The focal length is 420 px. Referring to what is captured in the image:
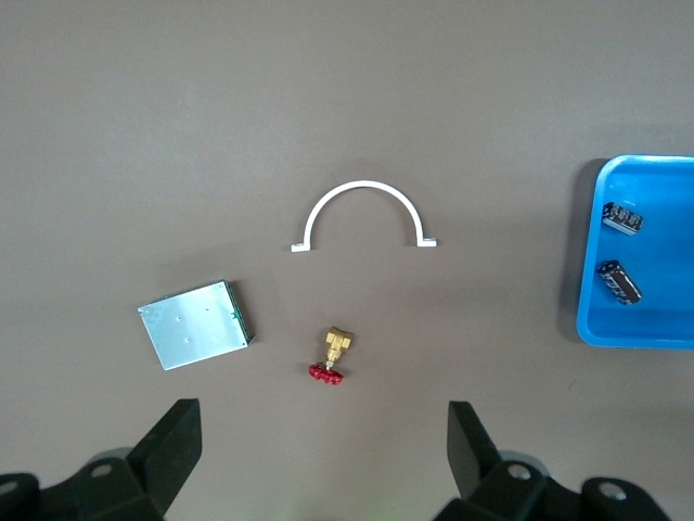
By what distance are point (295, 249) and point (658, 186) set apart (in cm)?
50.6

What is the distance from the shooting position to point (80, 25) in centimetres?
54.9

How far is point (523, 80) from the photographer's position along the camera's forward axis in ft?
1.811

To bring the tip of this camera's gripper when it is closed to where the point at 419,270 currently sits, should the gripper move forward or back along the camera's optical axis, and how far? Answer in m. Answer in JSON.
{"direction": "forward", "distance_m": 0.440}

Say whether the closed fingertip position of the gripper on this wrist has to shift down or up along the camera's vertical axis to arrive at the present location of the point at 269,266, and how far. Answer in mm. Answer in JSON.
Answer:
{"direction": "up", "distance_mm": 60}

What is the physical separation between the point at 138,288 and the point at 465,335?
1.603 feet

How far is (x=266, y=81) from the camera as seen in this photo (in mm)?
558

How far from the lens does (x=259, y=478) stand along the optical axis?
26.52 inches

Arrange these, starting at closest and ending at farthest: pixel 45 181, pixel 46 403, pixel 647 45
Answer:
pixel 647 45 → pixel 45 181 → pixel 46 403

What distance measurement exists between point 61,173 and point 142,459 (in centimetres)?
61.5

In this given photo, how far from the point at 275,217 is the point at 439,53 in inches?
12.16

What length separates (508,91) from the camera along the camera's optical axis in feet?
1.820

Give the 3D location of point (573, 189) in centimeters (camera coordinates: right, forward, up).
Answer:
(30.8, 57.8, 10.5)

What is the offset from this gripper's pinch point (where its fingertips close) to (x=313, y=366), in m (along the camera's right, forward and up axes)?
(-0.043, 0.451, -0.086)

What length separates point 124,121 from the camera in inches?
22.48

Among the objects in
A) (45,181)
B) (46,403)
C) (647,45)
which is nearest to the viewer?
(647,45)

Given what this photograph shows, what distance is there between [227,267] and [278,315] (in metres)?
0.101

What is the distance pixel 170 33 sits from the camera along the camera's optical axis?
549 millimetres

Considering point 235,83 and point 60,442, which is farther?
point 60,442

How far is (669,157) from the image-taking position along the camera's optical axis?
538 millimetres

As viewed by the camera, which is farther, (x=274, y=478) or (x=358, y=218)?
(x=274, y=478)

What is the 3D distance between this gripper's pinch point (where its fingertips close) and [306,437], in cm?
54.0

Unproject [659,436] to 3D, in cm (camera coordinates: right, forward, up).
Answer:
(48.0, 64.7, -26.6)

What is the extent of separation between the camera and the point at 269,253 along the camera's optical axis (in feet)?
1.979

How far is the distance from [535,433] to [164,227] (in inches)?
25.19

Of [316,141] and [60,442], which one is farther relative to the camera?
[60,442]

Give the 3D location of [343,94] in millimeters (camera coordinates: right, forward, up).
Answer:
(-10, 559, 227)
